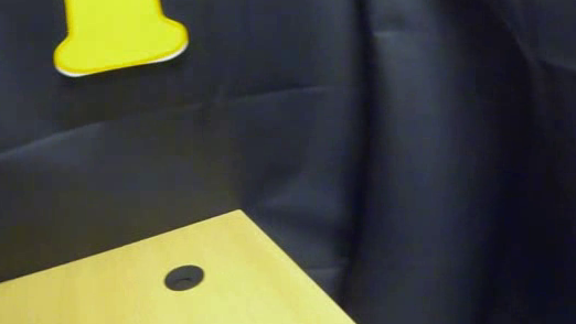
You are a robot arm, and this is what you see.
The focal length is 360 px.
Input: Who is nearer to the camera, the spot at pixel 211,171 or the spot at pixel 44,4?
Output: The spot at pixel 44,4
Input: The spot at pixel 195,301 and the spot at pixel 61,256: which is further from the camera?
Output: The spot at pixel 61,256
Input: distance camera the spot at pixel 98,323
Output: 32.9cm
Input: Depth-wise, the spot at pixel 283,106 or the spot at pixel 179,43: which comes first?
Output: The spot at pixel 179,43
Input: How long would a straight line from the spot at pixel 211,171 to the spot at pixel 98,323 be?
Output: 29.8cm
Input: From the spot at pixel 195,301, how far is the spot at pixel 283,106?
Output: 33.2cm
